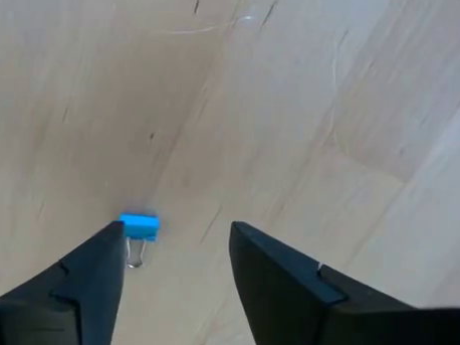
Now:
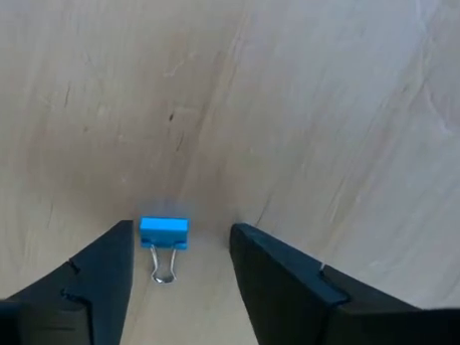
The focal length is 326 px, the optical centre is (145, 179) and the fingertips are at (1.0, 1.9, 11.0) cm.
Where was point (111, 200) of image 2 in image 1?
[96, 200]
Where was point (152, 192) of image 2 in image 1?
[131, 193]
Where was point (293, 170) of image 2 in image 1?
[240, 181]
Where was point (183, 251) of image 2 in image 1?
[153, 243]
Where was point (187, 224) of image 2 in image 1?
[158, 221]
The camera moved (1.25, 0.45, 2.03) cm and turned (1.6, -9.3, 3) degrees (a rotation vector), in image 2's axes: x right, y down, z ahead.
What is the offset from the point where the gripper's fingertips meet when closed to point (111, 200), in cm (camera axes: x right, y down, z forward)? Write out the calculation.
Same point in image 1: (96, 200)
Lens distortion: small
With the camera's turn undone = (96, 200) rotated by (-1.6, 9.3, -3) degrees = (151, 210)
Shift in x = 151 - 111 = 40 px
Pixels from centre = 151 - 145 = 6 px
Depth = (focal length * move right - pixels from centre * move ahead) / shift = (326 * 1.25 - 6 * 2.03) / 40 = (407.5 - 12.18) / 40 = 395.32 / 40 = 9.9 cm
Right of the camera = (x - centre x) * depth / focal length = (111 - 145) * 9.9 / 326 = -1.0 cm
Down from the camera = (y - centre y) * depth / focal length = (200 - 179) * 9.9 / 326 = 0.6 cm
Offset = (right, down, depth) - fingertips = (-1.0, 0.6, 9.9) - (1.0, 1.9, 11.0) = (-2.0, -1.3, -1.1) cm
Would the fingertips close on that exact spot? maybe
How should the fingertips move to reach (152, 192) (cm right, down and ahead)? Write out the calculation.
Same point in image 1: (131, 193)
Lens distortion: small
With the camera's turn undone = (131, 193) rotated by (-1.6, 9.3, -3) degrees = (185, 202)
Shift in x = 185 - 152 = 33 px
Pixels from centre = 185 - 145 = 40 px
Depth = (focal length * move right - pixels from centre * move ahead) / shift = (326 * 1.25 - 40 * 2.03) / 33 = (407.5 - 81.2) / 33 = 326.3 / 33 = 9.9 cm
Right of the camera = (x - centre x) * depth / focal length = (152 - 145) * 9.9 / 326 = 0.2 cm
Down from the camera = (y - centre y) * depth / focal length = (192 - 179) * 9.9 / 326 = 0.4 cm
Offset = (right, down, depth) - fingertips = (0.2, 0.4, 9.9) - (1.0, 1.9, 11.0) = (-0.8, -1.5, -1.1) cm
Would the fingertips close on that exact spot? maybe
